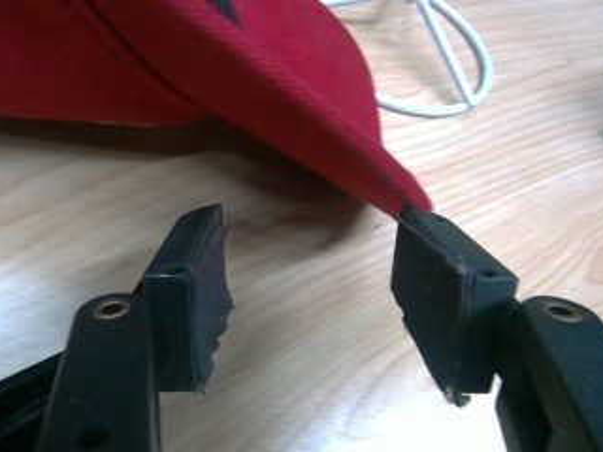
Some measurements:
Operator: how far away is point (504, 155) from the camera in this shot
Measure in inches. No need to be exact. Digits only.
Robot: 9
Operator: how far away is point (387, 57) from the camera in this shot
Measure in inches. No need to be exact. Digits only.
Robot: 10
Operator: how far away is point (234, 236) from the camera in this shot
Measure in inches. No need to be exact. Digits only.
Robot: 6
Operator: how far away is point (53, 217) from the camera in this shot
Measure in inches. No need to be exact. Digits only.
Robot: 5
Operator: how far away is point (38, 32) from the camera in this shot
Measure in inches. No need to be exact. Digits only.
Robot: 4
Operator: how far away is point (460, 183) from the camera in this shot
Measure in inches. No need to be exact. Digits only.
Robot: 8
